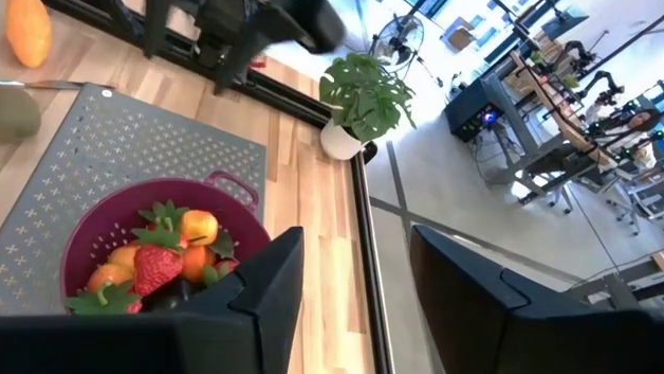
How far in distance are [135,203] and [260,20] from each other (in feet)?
0.564

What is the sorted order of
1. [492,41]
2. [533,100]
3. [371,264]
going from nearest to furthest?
[371,264] < [533,100] < [492,41]

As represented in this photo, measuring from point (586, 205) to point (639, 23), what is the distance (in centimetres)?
237.4

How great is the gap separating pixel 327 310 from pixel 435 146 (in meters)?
3.021

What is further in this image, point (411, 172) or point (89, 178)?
point (411, 172)

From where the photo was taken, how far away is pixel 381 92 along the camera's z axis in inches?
24.68

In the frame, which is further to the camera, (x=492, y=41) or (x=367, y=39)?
(x=492, y=41)

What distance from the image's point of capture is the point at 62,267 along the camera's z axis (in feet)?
0.683

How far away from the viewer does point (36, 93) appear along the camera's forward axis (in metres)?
0.470

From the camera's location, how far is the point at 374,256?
65.8 cm

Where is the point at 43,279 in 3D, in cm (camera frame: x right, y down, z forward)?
(-21.8, 7.0, 25.9)

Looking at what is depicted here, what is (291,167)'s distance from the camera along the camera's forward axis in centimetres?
68.5

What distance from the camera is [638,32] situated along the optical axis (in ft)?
10.895

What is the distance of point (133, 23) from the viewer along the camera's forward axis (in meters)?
0.604

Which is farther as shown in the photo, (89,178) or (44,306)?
(89,178)

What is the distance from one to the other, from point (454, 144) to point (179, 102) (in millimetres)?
3412

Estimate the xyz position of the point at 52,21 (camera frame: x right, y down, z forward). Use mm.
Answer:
(-453, -267, 551)

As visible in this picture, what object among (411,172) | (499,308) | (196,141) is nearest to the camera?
(499,308)

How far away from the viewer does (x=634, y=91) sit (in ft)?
11.246

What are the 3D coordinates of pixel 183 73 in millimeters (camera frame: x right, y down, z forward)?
(-286, -218, 659)

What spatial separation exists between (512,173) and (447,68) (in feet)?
6.827

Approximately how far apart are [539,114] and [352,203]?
3504mm

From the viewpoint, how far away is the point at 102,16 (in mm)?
594
